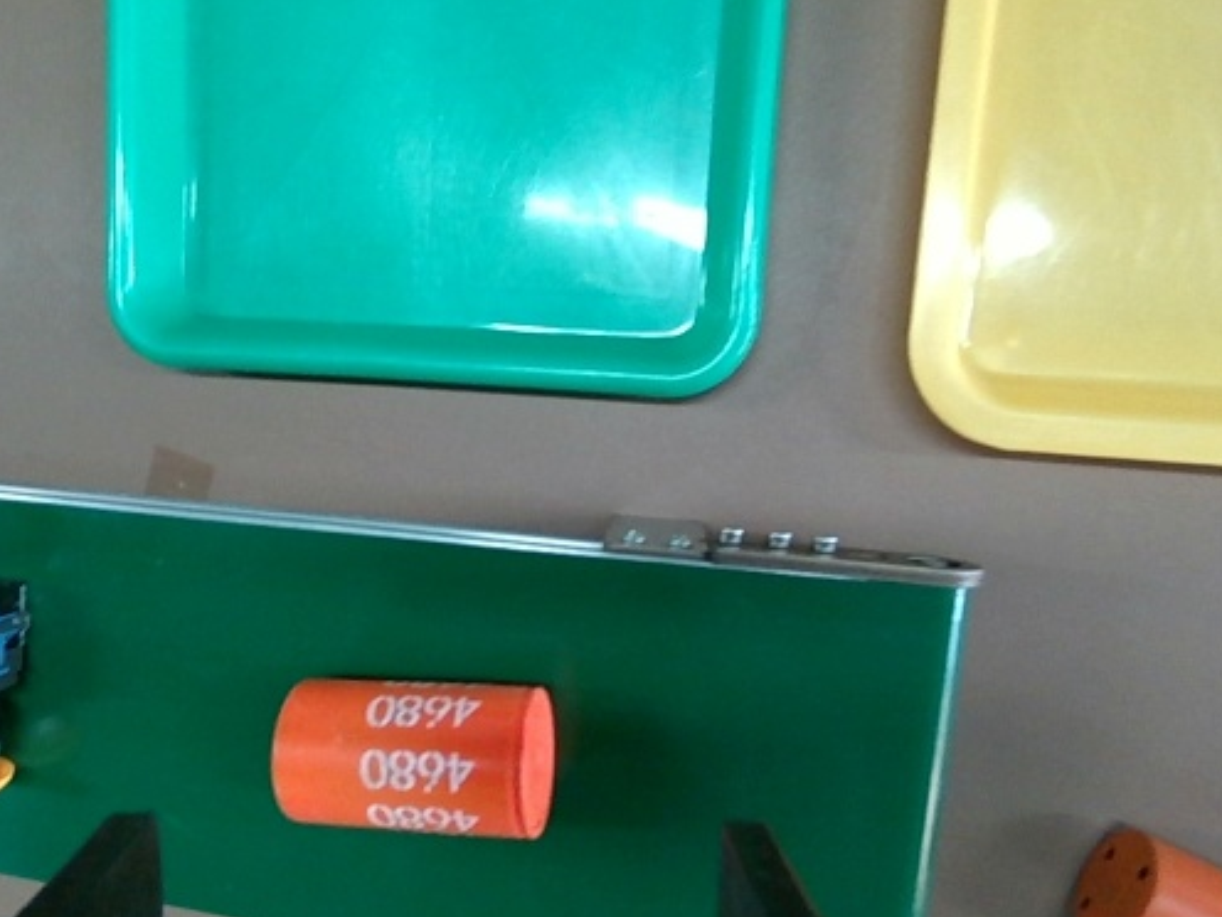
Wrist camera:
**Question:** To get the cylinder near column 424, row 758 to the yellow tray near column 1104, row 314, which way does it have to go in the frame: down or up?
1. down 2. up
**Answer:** 2

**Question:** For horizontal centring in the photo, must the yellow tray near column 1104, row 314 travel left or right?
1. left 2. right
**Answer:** 1

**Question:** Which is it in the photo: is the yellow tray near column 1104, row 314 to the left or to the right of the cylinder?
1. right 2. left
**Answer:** 1

